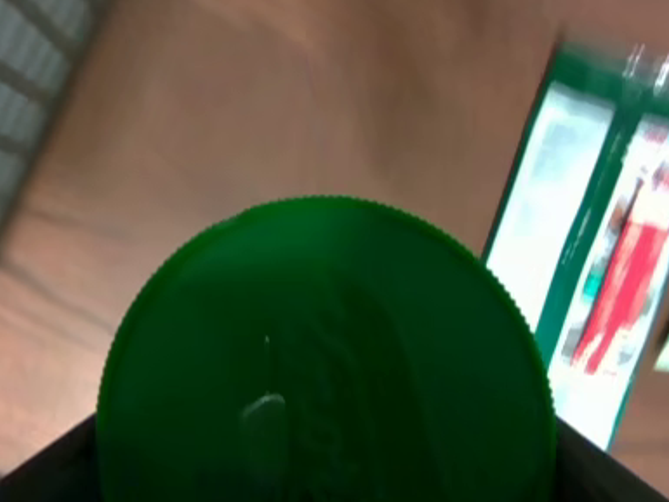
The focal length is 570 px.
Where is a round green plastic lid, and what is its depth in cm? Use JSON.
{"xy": [327, 405], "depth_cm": 7.7}
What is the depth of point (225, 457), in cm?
7.6
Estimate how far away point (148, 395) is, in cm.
7.8
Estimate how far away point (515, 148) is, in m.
0.422
